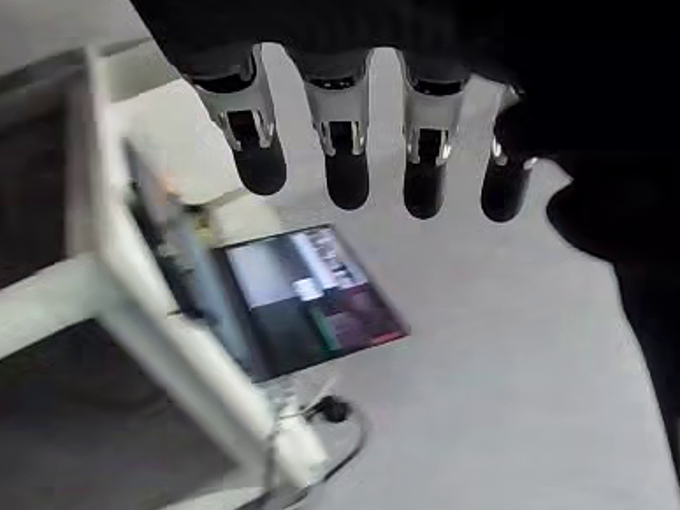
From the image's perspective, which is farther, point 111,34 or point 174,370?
point 111,34

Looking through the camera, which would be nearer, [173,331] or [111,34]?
[173,331]

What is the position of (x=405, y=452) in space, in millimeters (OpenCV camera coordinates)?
(97, 295, 780)

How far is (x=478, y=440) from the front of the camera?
76.0 cm

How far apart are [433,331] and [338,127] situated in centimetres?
81.7

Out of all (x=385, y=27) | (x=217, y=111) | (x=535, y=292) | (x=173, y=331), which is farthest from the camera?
(x=535, y=292)

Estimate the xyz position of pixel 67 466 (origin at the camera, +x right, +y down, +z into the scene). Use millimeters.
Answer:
(-449, 354, 948)

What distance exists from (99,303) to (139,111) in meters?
0.47

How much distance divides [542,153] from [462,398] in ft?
2.66

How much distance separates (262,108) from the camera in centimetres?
15.2

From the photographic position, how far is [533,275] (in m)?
0.96

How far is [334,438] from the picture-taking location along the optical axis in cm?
83.1

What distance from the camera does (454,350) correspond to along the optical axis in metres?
0.89

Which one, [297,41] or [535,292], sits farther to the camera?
[535,292]

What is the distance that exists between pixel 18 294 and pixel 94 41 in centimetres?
73.6

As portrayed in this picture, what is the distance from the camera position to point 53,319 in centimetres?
52.7

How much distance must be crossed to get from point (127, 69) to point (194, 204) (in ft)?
0.91

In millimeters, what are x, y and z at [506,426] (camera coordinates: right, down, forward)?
(248, 256, 763)

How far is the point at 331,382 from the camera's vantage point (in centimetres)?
91.3

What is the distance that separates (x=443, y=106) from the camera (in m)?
0.12

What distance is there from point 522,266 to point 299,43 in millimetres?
980

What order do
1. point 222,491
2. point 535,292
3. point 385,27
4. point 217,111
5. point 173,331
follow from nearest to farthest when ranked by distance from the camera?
1. point 385,27
2. point 217,111
3. point 173,331
4. point 222,491
5. point 535,292

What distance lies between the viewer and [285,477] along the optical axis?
30.79 inches
